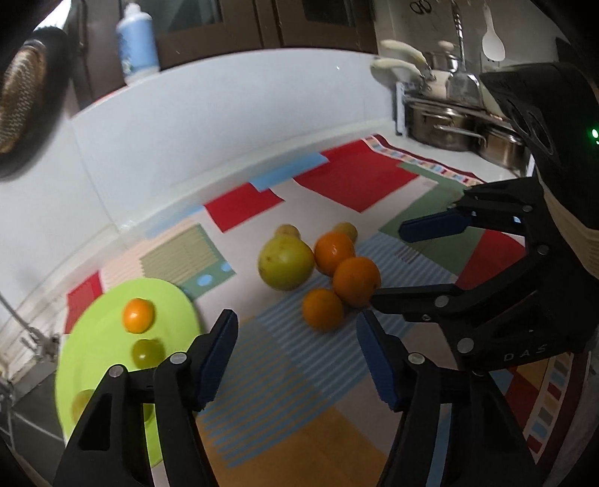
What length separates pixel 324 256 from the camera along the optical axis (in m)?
0.201

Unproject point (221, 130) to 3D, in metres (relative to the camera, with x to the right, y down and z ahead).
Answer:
(-0.124, -0.202, 0.323)

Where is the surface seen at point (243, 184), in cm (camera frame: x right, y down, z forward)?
(-9.1, -12.0, 37.5)

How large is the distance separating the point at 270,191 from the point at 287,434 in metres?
0.329

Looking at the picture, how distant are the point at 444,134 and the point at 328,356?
1.941 feet

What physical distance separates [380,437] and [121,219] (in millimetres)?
415

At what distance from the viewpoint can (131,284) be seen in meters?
0.222

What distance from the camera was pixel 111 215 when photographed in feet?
0.886

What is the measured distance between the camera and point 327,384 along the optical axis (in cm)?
14.3

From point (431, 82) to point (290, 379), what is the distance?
0.683 meters

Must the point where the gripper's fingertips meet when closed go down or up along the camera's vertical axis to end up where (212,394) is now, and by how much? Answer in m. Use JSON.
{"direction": "down", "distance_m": 0.018}

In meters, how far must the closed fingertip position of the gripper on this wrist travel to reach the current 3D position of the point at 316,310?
0.038

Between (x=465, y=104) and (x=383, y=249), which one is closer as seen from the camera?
(x=383, y=249)

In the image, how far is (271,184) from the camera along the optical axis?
1.221 ft

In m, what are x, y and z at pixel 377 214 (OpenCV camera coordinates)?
(0.105, -0.051, 0.283)

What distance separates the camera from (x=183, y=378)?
0.065 m

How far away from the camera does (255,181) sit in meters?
0.372

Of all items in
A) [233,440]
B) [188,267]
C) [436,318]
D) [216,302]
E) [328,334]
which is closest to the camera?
[436,318]

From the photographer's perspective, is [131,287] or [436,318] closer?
[436,318]

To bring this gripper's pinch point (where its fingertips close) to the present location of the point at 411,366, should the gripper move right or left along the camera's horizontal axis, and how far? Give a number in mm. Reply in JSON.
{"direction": "right", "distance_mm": 41}

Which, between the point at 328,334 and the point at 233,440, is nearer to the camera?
the point at 233,440

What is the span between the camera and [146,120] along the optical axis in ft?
0.785

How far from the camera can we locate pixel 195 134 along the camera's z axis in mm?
302

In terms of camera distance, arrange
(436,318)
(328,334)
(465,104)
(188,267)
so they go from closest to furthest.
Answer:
1. (436,318)
2. (328,334)
3. (188,267)
4. (465,104)

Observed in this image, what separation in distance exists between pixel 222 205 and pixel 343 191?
7.41 inches

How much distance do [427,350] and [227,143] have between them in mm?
392

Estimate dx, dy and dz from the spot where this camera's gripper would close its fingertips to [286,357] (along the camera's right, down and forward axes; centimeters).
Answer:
(-0.7, 4.4, 3.4)
